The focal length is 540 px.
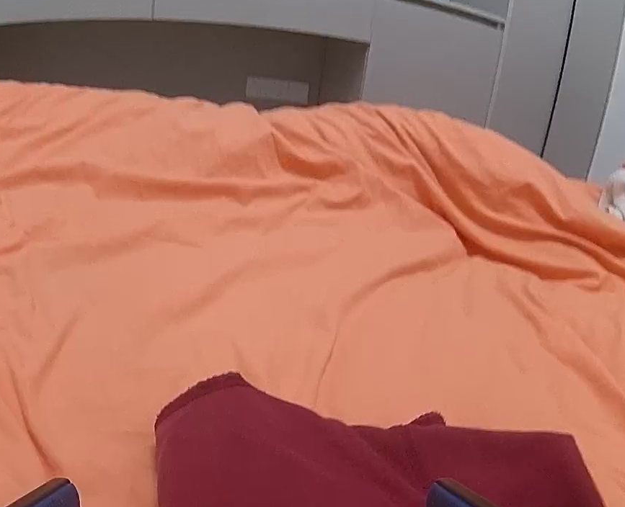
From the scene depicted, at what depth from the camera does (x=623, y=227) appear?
2.643 ft

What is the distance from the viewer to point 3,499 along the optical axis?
0.865 feet

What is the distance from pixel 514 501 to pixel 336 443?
11.9cm

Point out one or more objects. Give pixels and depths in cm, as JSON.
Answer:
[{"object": "folded maroon garment", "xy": [305, 498], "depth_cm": 25.7}]

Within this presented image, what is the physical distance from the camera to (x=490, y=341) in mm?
540

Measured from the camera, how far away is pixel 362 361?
1.538 feet

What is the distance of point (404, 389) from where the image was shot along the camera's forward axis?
17.34 inches

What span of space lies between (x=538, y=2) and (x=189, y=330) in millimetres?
1840

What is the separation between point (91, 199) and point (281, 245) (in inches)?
10.76

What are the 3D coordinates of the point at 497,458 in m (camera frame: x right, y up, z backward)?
(0.122, -0.127, -0.317)

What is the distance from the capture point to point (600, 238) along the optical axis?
0.800 m

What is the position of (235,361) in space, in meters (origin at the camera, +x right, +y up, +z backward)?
(-0.063, -0.088, -0.432)

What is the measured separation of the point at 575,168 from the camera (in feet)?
6.554

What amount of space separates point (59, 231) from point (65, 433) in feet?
1.116

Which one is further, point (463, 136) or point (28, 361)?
point (463, 136)

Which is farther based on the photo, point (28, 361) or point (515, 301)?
point (515, 301)

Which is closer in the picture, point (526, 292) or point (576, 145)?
point (526, 292)

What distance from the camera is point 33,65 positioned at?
1.605 m
